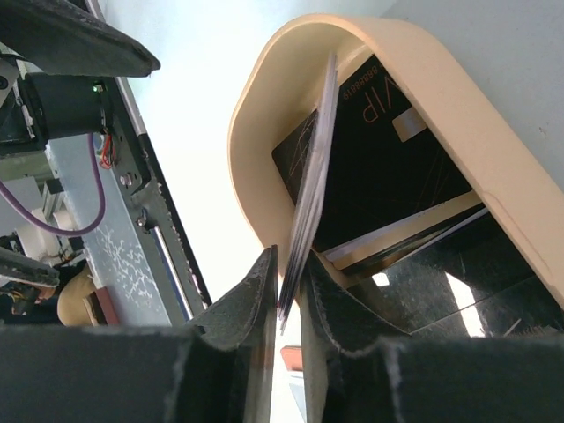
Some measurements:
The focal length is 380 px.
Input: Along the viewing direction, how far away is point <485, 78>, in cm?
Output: I'd estimate 12.1 centimetres.
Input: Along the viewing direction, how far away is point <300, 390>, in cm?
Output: I'd estimate 26.3 centimetres.
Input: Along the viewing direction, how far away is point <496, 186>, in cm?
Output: I'd estimate 9.2 centimetres.
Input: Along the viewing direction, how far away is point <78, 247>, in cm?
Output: I'd estimate 77.6 centimetres.
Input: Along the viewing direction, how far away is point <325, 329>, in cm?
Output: I'd estimate 7.3 centimetres.
